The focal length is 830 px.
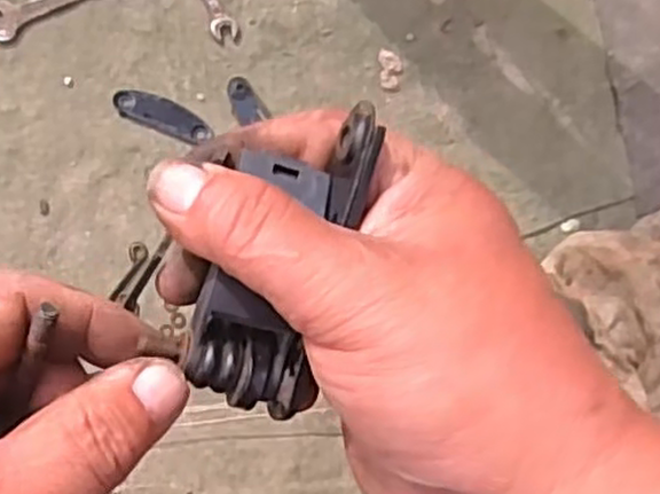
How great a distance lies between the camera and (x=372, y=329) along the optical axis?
18.9 centimetres

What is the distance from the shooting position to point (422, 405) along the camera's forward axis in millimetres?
188

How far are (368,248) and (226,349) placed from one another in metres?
0.049

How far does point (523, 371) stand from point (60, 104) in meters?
0.543

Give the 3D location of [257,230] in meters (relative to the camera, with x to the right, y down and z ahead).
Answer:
(-0.018, -0.004, 0.194)

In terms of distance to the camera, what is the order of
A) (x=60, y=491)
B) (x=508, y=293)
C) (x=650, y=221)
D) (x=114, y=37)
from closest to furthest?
(x=60, y=491)
(x=508, y=293)
(x=114, y=37)
(x=650, y=221)

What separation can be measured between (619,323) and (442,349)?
1.868 ft

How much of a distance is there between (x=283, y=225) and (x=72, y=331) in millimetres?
64

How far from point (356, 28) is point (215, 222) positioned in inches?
21.83

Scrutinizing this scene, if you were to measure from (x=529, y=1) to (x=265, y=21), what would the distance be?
233 mm

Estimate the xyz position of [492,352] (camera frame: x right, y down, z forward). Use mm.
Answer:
(34, 23, 190)

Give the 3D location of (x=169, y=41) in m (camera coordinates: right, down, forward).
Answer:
(-0.134, -0.170, 0.675)

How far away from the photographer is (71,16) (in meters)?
0.648

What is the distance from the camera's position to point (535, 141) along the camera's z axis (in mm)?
755

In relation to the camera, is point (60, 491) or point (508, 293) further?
point (508, 293)

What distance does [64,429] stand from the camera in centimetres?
18.3

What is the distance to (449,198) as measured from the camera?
216 mm

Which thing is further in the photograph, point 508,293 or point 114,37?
point 114,37

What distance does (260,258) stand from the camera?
0.631ft

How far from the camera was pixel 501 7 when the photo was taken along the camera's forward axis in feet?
2.484

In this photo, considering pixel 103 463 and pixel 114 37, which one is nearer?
pixel 103 463

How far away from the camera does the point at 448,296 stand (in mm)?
193

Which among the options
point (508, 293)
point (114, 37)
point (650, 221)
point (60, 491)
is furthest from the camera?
point (650, 221)
